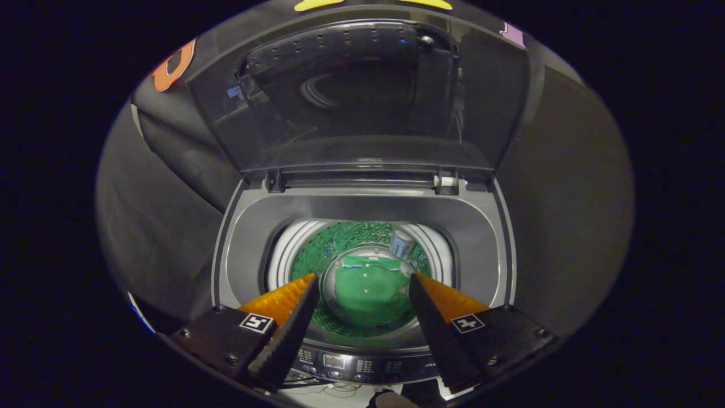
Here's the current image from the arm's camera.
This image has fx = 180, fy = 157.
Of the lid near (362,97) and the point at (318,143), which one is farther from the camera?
The point at (318,143).
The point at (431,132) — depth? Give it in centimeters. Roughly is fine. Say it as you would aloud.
Seventeen centimetres.
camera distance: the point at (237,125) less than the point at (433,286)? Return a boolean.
False
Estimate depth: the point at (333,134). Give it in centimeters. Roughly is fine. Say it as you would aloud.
Eighteen centimetres.
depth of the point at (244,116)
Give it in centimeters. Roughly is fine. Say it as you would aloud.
Fifteen centimetres.
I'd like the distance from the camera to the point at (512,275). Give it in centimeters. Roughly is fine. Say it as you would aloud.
Thirteen centimetres.
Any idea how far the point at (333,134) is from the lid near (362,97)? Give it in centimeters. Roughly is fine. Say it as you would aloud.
Six centimetres.
